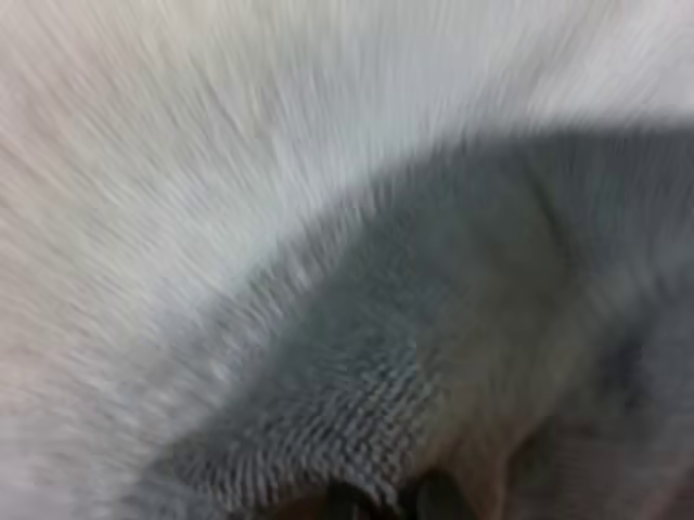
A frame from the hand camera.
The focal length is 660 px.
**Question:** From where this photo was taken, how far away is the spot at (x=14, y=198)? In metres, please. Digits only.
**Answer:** 0.158

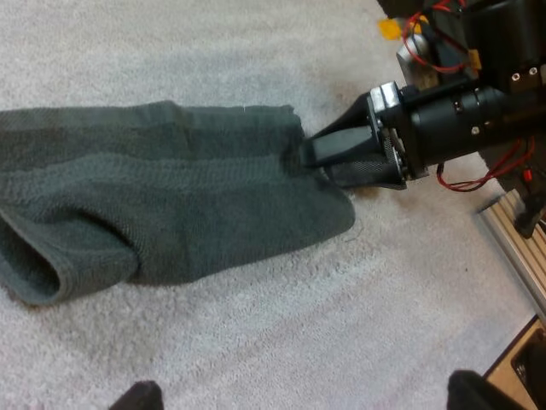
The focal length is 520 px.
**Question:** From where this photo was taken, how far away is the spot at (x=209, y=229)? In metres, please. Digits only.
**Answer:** 0.347

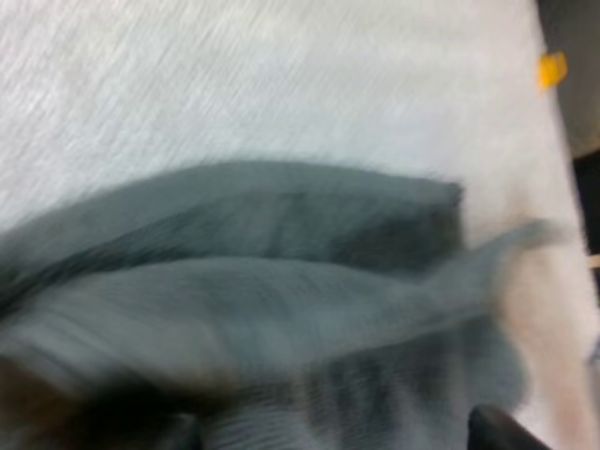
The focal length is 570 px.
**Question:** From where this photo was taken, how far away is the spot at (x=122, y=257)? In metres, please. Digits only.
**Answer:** 0.112

